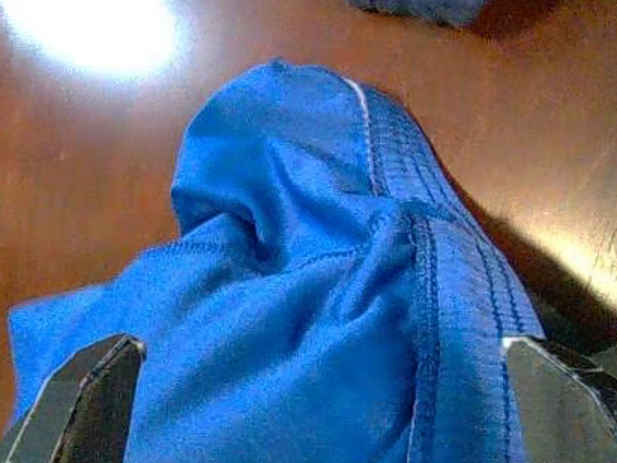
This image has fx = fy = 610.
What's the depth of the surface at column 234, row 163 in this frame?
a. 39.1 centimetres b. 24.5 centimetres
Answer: b.
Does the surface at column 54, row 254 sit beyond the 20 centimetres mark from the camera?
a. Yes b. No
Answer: a.
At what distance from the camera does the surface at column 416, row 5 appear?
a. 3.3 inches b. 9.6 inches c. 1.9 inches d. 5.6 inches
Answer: b.
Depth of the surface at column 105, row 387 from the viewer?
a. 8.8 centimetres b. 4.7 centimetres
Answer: a.
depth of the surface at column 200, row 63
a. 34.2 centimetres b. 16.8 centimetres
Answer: a.
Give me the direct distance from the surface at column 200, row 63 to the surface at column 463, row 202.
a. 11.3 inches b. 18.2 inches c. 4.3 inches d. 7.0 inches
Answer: d.
